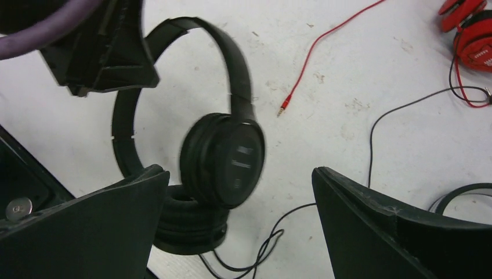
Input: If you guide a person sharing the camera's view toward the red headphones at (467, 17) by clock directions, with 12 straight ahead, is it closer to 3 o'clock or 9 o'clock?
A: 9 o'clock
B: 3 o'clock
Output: B
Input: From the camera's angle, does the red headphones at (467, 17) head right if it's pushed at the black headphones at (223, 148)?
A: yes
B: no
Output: B
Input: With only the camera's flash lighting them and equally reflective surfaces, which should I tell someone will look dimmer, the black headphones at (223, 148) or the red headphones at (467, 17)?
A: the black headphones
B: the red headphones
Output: B
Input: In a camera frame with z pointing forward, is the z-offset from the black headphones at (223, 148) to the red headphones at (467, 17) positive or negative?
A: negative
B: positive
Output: B
